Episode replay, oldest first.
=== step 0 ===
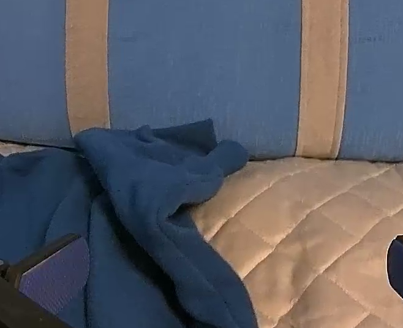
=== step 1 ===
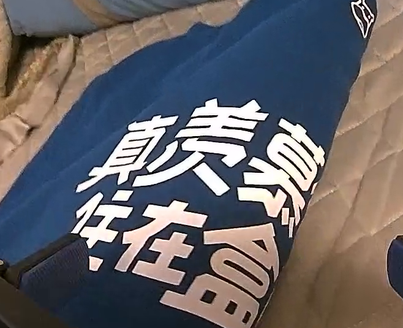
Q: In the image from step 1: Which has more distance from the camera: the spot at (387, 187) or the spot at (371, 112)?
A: spot at (371, 112)
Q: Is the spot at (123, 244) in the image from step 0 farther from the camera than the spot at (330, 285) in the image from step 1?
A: Yes
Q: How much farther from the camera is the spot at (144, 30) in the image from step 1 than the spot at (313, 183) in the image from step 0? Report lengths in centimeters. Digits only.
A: 23.0
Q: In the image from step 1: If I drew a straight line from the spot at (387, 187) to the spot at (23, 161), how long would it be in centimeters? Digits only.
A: 43.6
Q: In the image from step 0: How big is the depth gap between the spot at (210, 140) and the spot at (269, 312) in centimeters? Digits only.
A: 12.0
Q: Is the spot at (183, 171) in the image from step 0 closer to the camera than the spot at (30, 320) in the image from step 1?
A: No
